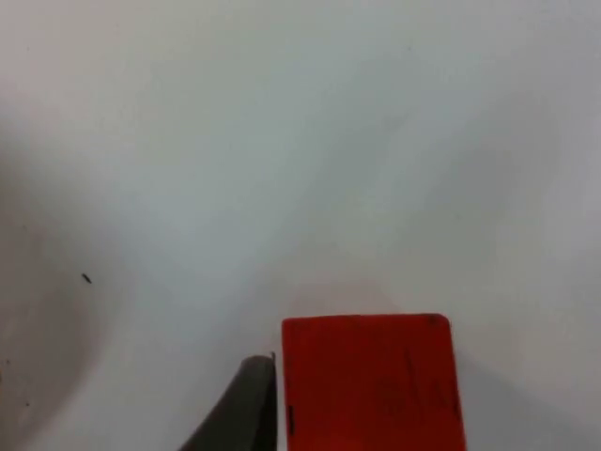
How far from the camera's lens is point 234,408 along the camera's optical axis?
0.093 meters

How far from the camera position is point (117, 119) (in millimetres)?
236

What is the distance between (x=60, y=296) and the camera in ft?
0.713

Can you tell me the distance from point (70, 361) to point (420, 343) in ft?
0.420

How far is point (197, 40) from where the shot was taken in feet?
0.809

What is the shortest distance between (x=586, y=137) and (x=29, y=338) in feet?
0.768

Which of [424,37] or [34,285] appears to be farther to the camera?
[424,37]

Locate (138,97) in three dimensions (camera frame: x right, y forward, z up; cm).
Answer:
(-6.7, 23.9, 6.0)

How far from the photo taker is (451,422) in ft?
0.527

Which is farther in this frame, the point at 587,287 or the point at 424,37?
the point at 424,37

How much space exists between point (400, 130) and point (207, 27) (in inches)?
3.71

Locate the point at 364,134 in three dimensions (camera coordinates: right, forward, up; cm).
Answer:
(2.7, 23.8, 4.4)

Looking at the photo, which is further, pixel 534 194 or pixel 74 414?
pixel 534 194

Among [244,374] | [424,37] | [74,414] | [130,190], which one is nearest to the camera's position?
[244,374]

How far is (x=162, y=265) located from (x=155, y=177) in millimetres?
37

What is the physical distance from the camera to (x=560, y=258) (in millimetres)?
227

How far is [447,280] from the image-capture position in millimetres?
223

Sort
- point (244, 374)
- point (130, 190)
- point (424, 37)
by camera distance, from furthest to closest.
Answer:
point (424, 37) → point (130, 190) → point (244, 374)

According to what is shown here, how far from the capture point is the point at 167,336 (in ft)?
0.705

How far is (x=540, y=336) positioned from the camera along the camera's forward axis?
21.9 centimetres

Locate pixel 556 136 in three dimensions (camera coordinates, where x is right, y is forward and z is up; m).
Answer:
(0.107, 0.240, 0.044)

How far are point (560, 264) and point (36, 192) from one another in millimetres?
208

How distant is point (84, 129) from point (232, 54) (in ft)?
0.226
